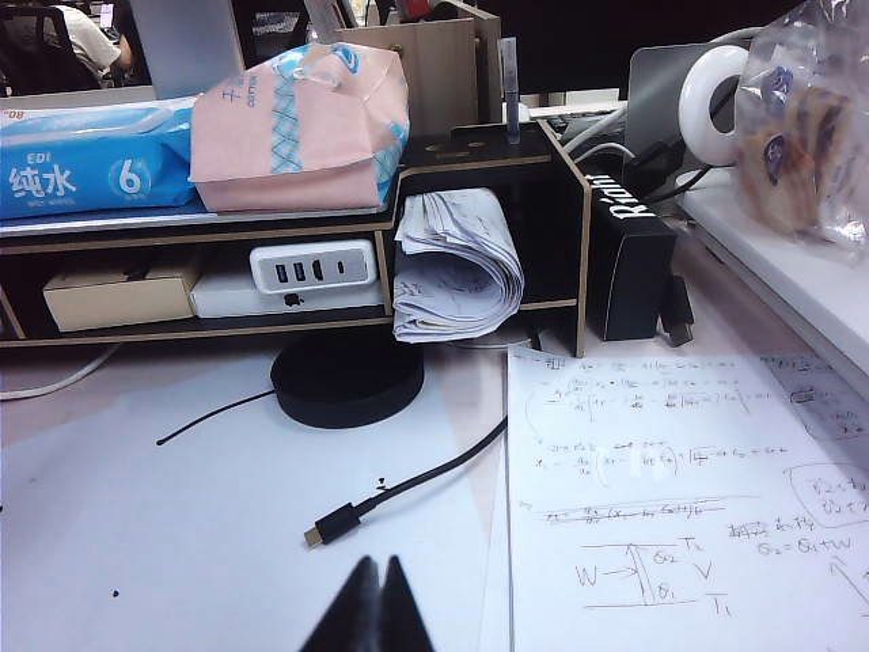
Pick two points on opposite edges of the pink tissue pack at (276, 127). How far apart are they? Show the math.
Real size ≈ 13.9 cm
Edge pixels: (192, 127), (408, 127)
Size in the image = 408 - 192 = 216 px
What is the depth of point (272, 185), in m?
0.353
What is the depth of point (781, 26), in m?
0.434
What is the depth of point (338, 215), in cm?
37.5
